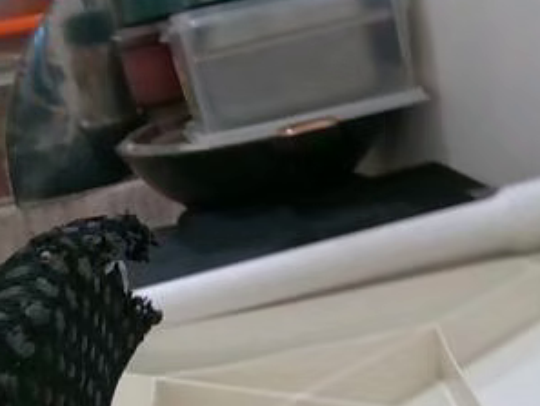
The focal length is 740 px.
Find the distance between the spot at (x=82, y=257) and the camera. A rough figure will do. About 0.08 meters.
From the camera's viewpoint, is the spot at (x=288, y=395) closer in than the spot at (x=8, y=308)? No.
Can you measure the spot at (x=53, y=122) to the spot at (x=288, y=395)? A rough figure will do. About 0.85 meters.
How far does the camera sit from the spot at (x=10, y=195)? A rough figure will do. About 1.15 meters.
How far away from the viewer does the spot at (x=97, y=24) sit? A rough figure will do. About 1.18 meters.
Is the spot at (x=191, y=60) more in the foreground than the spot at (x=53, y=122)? Yes.
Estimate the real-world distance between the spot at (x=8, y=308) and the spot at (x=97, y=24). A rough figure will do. About 1.17 meters.
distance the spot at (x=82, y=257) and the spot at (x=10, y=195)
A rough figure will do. About 1.14 meters.
